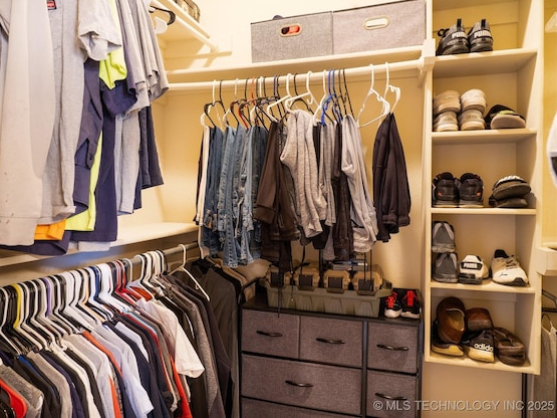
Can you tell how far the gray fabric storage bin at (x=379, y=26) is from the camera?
238 cm.
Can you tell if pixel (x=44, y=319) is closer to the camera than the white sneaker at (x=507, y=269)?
Yes.
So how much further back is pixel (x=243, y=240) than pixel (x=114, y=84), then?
69 cm.
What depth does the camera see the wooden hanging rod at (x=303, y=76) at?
240 cm.
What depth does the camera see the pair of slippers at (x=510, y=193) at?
221 cm.
